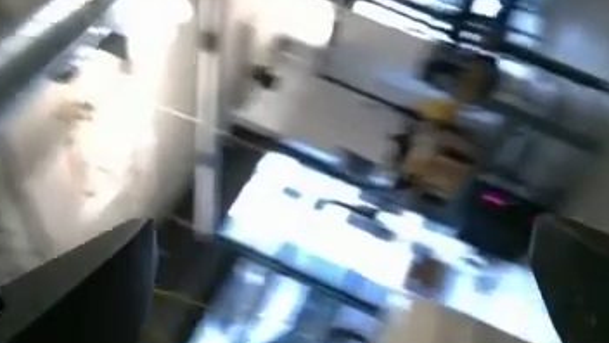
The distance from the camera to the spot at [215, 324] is 4726 millimeters.
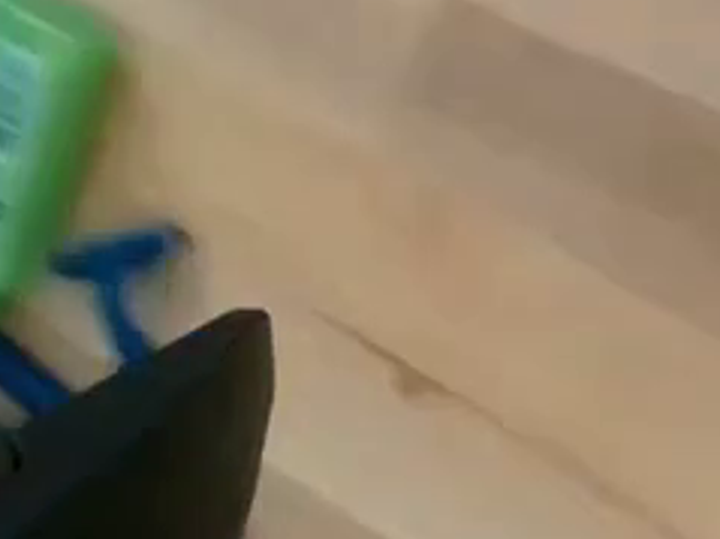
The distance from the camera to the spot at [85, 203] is 286 millimeters.
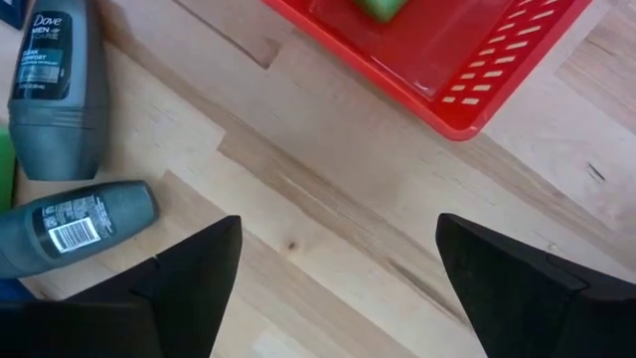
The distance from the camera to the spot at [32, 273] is 194 millimeters.
